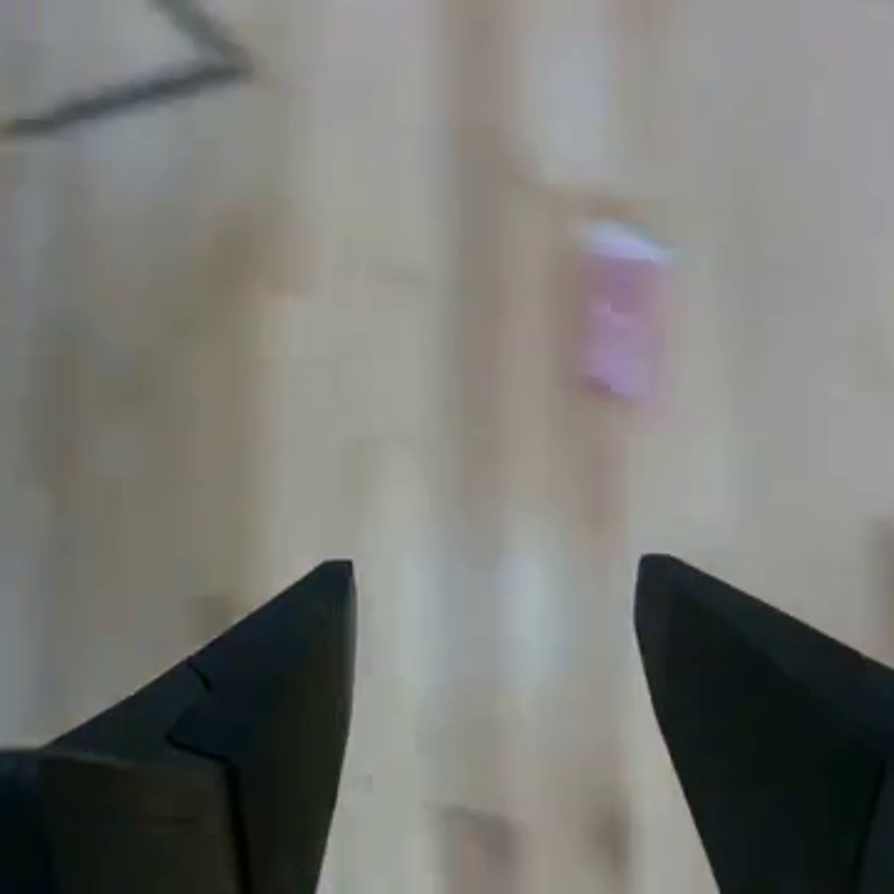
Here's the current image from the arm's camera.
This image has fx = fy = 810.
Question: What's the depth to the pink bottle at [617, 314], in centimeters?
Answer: 33.3cm

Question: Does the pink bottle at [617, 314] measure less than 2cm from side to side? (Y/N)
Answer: N

